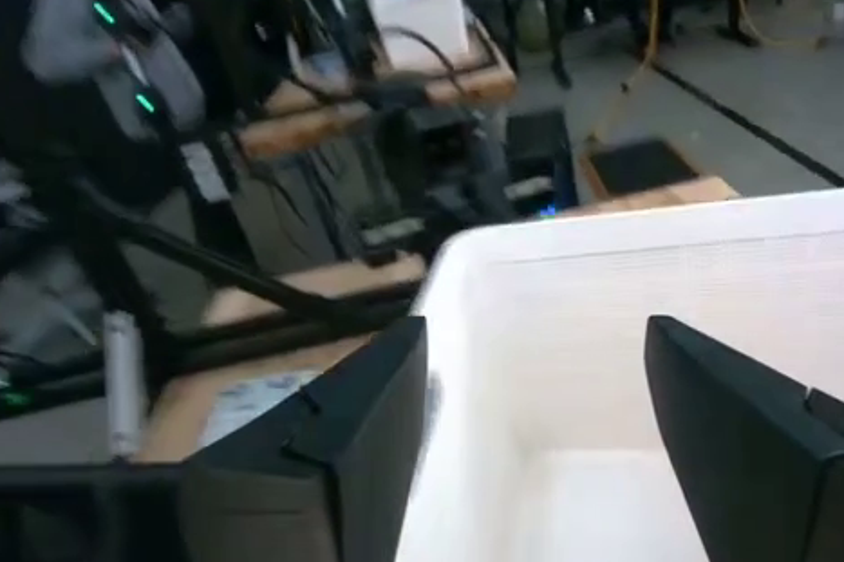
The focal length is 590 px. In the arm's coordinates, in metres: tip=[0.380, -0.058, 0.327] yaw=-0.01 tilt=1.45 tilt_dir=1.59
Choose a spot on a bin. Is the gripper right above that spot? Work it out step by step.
Bin: at (823, 270)
Where the gripper would land: below the picture
Gap right in the picture ≈ 0.168 m
Gap up in the picture ≈ 0.242 m
Picture right, in the arm's axes = (cos(yaw), sin(yaw)) = (cos(-0.01), sin(-0.01)) = (1.000, -0.010)
Picture up, in the arm's axes = (-sin(yaw), cos(yaw)) = (0.010, 1.000)
Move = gap right · picture right + gap up · picture up = 0.168 · (1.000, -0.010) + 0.242 · (0.010, 1.000) = (0.170, 0.240) m
Target = tip + move = (0.380, -0.058) + (0.170, 0.240) = (0.550, 0.182) m
Length of the move = √(0.170² + 0.240²) = 0.294 m
Lined up (within 0.02 m)? 0.294 ≥ 0.02, so no
